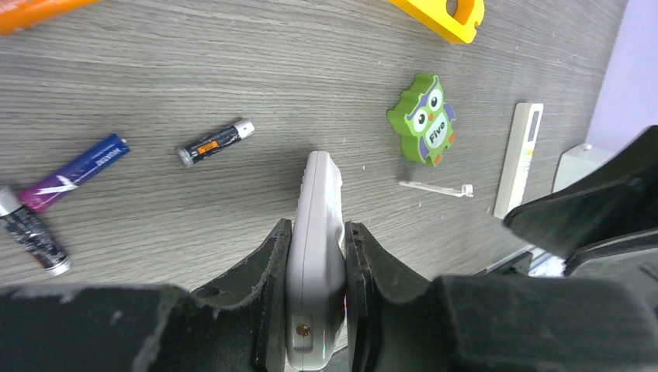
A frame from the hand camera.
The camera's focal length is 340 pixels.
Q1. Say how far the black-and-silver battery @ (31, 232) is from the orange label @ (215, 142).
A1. 8.4 cm

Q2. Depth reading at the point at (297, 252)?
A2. 11.3 cm

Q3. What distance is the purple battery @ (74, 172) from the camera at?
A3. 13.8 cm

